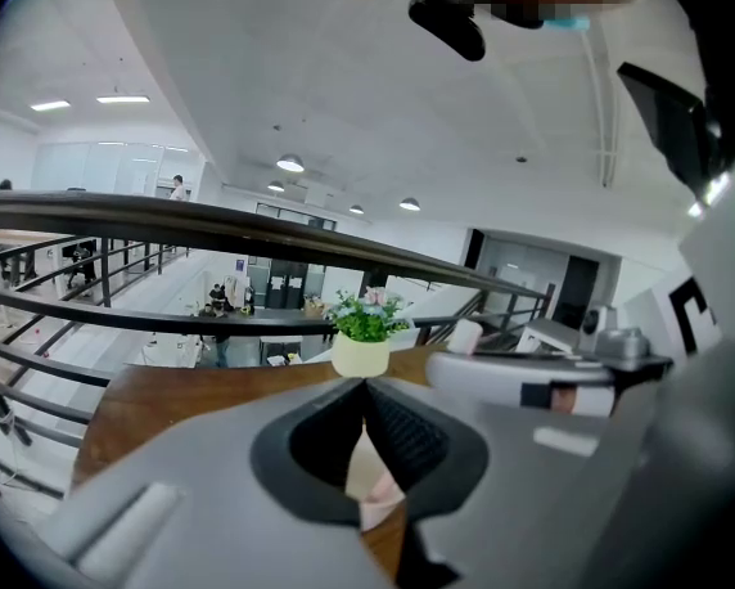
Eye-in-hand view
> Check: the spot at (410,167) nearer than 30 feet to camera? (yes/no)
yes
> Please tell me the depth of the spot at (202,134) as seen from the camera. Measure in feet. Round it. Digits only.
6
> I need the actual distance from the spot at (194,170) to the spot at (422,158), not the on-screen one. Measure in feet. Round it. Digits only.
17
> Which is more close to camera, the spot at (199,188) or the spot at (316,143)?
spot at (199,188)
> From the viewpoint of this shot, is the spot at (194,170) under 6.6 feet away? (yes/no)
no
